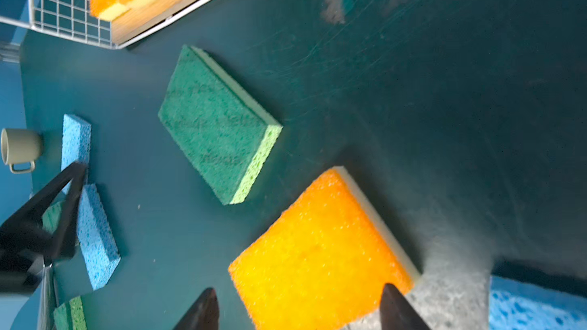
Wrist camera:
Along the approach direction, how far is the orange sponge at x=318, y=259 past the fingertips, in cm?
5.4 centimeters

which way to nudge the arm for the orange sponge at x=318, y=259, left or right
right

